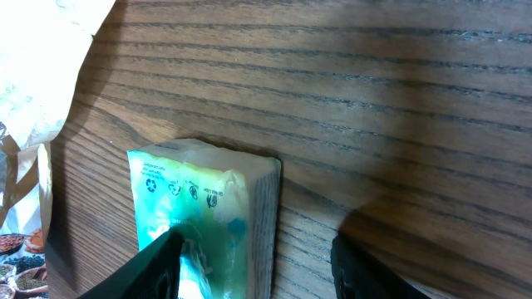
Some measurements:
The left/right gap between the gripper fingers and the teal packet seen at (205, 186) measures 1.7 cm left.
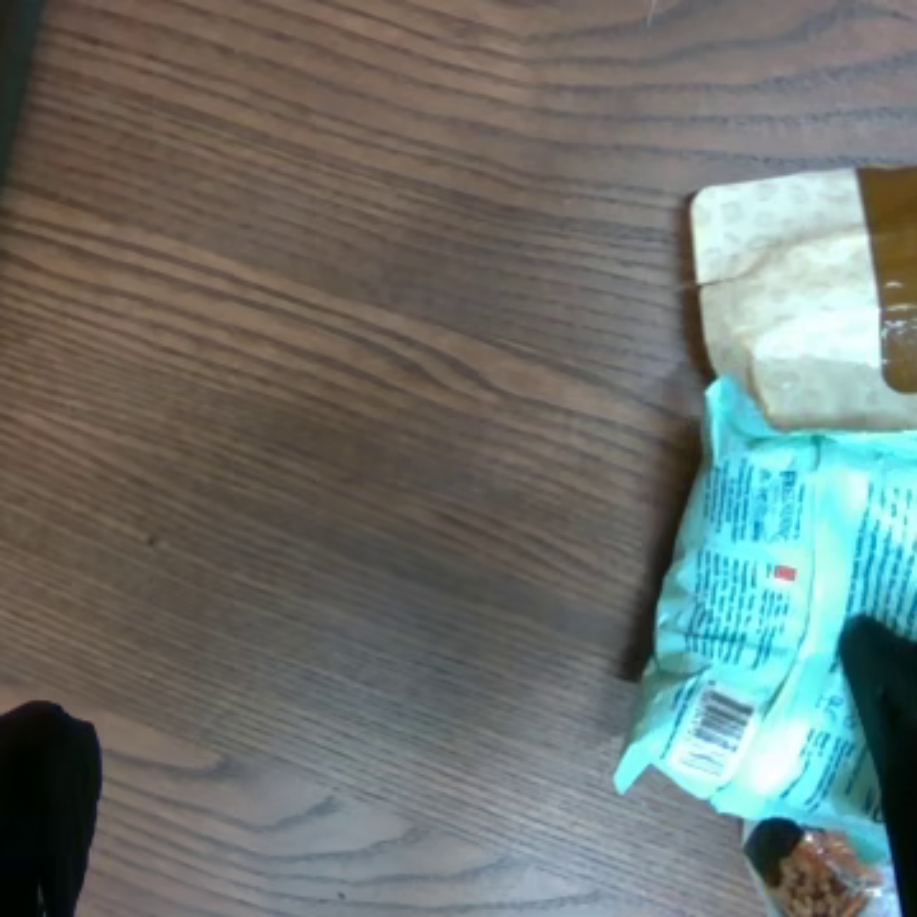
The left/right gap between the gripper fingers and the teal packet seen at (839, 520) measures 8.9 cm right.
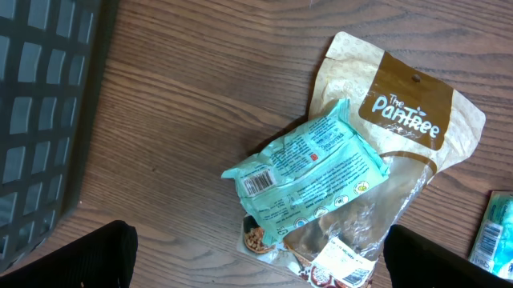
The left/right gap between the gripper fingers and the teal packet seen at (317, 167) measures 5.0 cm right.
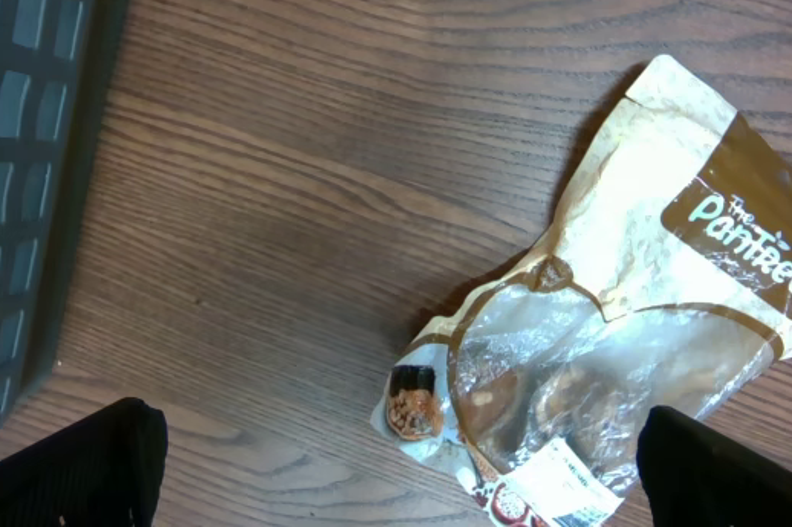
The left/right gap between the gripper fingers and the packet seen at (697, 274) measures 13.0 cm right.
